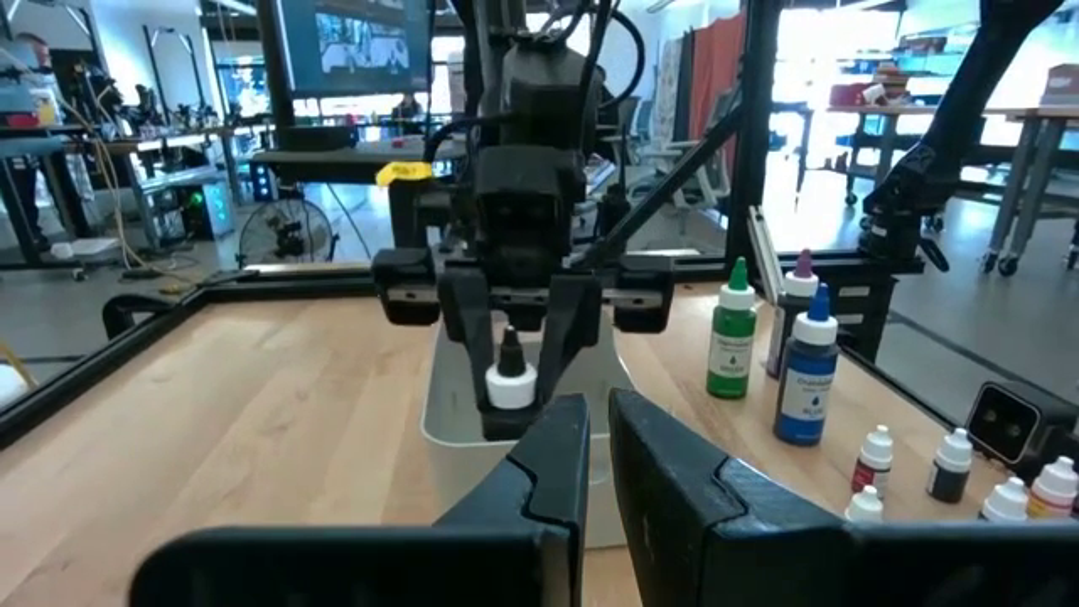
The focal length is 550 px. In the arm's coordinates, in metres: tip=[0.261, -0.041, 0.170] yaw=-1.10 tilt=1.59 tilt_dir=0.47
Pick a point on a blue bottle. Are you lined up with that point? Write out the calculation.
Blue bottle: at (811, 356)
Where the gripper would land if it went straight down: below the picture
Error right in the picture: about 0.178 m
Error up in the picture: about 0.256 m
Picture right, in the arm's axes = (cos(yaw), sin(yaw)) = (cos(-1.10), sin(-1.10)) = (0.454, -0.891)
Picture up, in the arm's axes = (-sin(yaw), cos(yaw)) = (0.891, 0.454)
Move = error right * picture right + error up * picture up = 0.178 * (0.454, -0.891) + 0.256 * (0.891, 0.454) = (0.309, -0.042) m
New position = tip + move = (0.261, -0.041) + (0.309, -0.042) = (0.570, -0.083) m
Length of the move = sqrt(0.309^2 + (-0.042)^2) = 0.312 m
Lined up (within 0.02 m)? 0.312 >= 0.02, so no
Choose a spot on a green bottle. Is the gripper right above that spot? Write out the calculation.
Green bottle: at (732, 317)
Where the gripper would land if it went straight down: below the picture
Error right in the picture: about 0.143 m
Error up in the picture: about 0.327 m
Picture right, in the arm's axes = (cos(yaw), sin(yaw)) = (cos(-1.10), sin(-1.10)) = (0.454, -0.891)
Picture up, in the arm's axes = (-sin(yaw), cos(yaw)) = (0.891, 0.454)
Move = error right * picture right + error up * picture up = 0.143 * (0.454, -0.891) + 0.327 * (0.891, 0.454) = (0.356, 0.021) m
New position = tip + move = (0.261, -0.041) + (0.356, 0.021) = (0.617, -0.020) m
Length of the move = sqrt(0.356^2 + 0.021^2) = 0.357 m
Lined up (within 0.02 m)? 0.357 >= 0.02, so no
